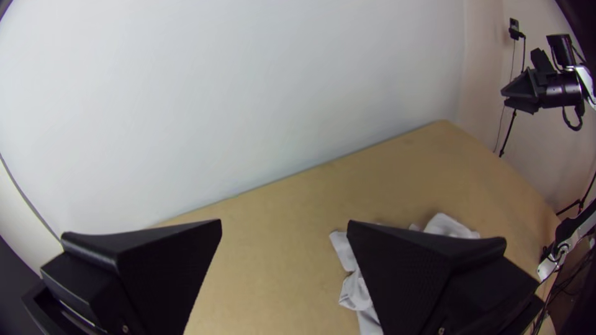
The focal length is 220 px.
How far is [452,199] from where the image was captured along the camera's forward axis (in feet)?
1.406

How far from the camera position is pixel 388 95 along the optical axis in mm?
601

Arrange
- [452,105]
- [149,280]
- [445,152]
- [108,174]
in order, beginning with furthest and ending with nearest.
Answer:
[452,105]
[445,152]
[108,174]
[149,280]

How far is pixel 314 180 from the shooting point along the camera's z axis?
0.577 m

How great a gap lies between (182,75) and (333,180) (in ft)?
1.471

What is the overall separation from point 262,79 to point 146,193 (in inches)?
16.34

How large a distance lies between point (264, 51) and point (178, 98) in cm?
21.1

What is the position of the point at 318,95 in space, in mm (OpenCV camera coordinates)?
(86, -190, 521)

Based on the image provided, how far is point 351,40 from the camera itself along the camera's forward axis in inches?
17.99

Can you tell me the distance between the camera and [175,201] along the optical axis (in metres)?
0.533

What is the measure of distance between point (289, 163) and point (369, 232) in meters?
0.524

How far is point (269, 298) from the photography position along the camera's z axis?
0.346 m

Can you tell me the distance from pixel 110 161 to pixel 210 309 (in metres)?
0.413

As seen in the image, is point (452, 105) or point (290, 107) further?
point (452, 105)

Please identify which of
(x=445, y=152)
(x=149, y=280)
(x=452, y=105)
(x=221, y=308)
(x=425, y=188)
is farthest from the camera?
(x=452, y=105)

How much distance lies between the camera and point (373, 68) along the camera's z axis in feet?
1.730

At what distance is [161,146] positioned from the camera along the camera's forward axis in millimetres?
439

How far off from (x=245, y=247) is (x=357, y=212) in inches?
10.39

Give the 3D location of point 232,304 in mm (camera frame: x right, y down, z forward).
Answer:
(-98, 257, 341)

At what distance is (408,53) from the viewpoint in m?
0.534

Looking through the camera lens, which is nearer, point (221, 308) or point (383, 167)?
point (221, 308)

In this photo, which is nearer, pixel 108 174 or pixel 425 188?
pixel 108 174

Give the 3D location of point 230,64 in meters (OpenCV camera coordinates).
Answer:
(-0.113, -0.222, 0.404)
